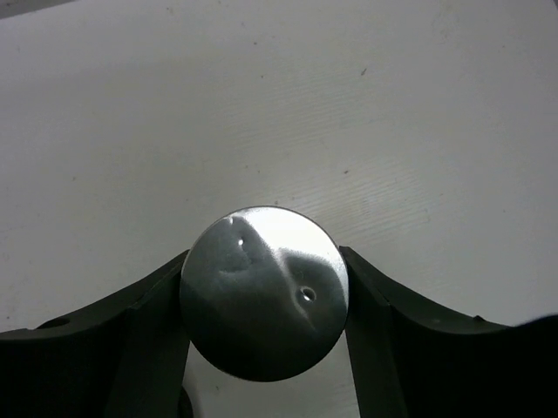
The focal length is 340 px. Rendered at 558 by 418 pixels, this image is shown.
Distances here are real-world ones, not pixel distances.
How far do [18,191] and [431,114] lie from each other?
1.120 feet

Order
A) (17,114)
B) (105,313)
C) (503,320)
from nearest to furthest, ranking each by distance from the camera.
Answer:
1. (105,313)
2. (503,320)
3. (17,114)

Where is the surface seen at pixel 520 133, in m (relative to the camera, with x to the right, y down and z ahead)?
(0.202, -0.066, 0.284)

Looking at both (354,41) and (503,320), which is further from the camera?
(354,41)

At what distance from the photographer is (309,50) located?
0.970 feet

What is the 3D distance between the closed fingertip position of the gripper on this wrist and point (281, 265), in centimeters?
4.3

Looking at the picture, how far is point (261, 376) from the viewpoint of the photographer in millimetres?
101

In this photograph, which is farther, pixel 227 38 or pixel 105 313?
pixel 227 38

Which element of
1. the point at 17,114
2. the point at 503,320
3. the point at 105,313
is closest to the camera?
the point at 105,313

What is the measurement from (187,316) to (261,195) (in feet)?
0.57

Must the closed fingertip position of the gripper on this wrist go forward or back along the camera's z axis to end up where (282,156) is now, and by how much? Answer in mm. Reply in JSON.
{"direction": "forward", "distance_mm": 128}

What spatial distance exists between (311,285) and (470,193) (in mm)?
224

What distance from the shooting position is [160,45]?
0.29 metres

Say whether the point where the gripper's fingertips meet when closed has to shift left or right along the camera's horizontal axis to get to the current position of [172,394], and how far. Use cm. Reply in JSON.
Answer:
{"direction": "left", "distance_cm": 2.9}

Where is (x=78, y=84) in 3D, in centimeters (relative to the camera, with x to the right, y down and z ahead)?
(-17.1, -10.8, 28.7)

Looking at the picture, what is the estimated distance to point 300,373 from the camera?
0.10m

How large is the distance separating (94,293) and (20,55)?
21.6 cm

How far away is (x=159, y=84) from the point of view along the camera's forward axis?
0.29 m

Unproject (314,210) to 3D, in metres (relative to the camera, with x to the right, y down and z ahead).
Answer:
(0.026, -0.001, 0.270)

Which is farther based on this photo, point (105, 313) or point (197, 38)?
point (197, 38)

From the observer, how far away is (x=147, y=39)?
29.5 cm

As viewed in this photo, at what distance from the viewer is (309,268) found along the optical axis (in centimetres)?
10.7

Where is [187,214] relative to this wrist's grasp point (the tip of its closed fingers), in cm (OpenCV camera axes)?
(-6.7, -1.7, 11.9)

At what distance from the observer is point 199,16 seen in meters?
0.30

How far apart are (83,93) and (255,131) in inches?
5.86

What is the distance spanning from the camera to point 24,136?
278mm

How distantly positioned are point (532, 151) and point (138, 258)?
13.00 inches
